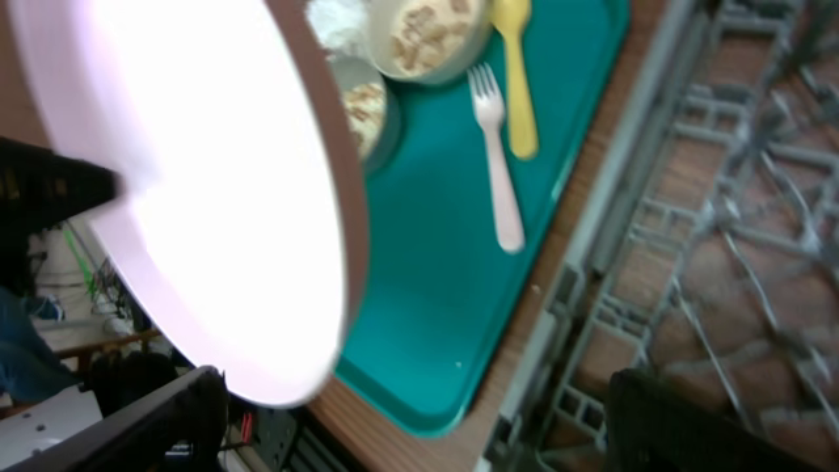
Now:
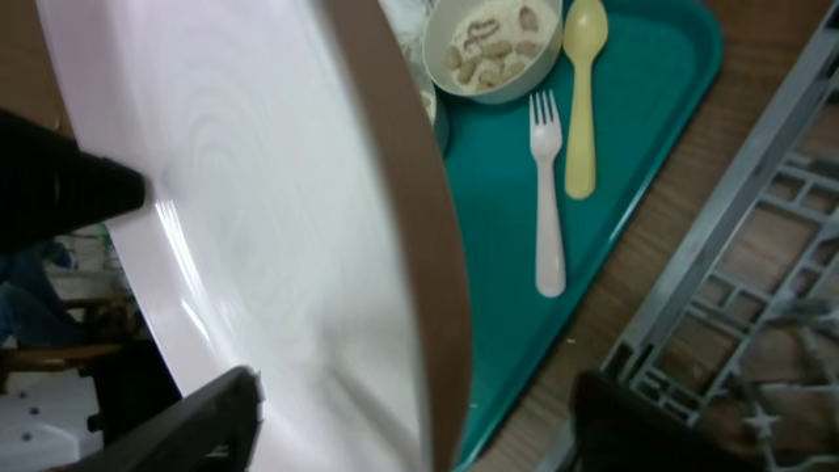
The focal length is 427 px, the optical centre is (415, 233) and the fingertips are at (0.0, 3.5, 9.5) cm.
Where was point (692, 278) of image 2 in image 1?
[622, 206]
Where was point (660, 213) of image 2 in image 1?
[597, 159]
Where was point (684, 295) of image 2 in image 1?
[618, 222]
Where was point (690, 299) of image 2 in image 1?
[628, 227]
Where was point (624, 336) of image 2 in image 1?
[565, 260]
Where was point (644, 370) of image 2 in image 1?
[600, 299]
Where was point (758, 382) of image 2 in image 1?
[697, 290]
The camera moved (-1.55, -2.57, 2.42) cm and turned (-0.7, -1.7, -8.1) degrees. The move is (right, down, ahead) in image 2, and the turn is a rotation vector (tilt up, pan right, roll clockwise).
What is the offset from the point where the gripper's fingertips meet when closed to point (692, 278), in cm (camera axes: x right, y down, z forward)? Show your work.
Match in image 1: (622, 206)
Lens distortion: small
Corrected for the turn = (622, 206) rotated by (0.7, 1.7, 8.1) degrees = (640, 231)
Disparity in x = 640 − 692 = -52 px
Pixels from centre = 640 − 415 = 225 px
Depth = (focal length × move right − pixels from centre × move ahead) / disparity = (427 × (-1.55) − 225 × 2.42) / (-52) = (-661.85 − 544.5) / (-52) = -1206.35 / (-52) = 23.2 cm
Right of the camera ≈ 15.2 cm
Down from the camera ≈ 2.5 cm
From the fingertips = (right, down, depth) − fingertips = (15.2, 2.5, 23.2) − (0.0, 3.5, 9.5) = (15.2, -1.0, 13.7) cm
Between the fingers? no
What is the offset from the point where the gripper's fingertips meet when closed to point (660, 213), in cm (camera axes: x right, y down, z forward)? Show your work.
Match in image 1: (597, 159)
Lens distortion: small
Corrected for the turn = (597, 159) rotated by (0.7, 1.7, 8.1) degrees = (622, 180)
Disparity in x = 622 − 660 = -38 px
Pixels from centre = 622 − 415 = 207 px
Depth = (focal length × move right − pixels from centre × move ahead) / disparity = (427 × (-1.55) − 207 × 2.42) / (-38) = (-661.85 − 500.94) / (-38) = -1162.79 / (-38) = 30.6 cm
Right of the camera = (x − centre x) × depth / focal length = (660 − 415) × 30.6 / 427 = 17.6 cm
Down from the camera = (y − centre y) × depth / focal length = (213 − 233) × 30.6 / 427 = -1.4 cm
From the fingertips = (right, down, depth) − fingertips = (17.6, -1.4, 30.6) − (0.0, 3.5, 9.5) = (17.6, -4.9, 21.1) cm
Between the fingers? no
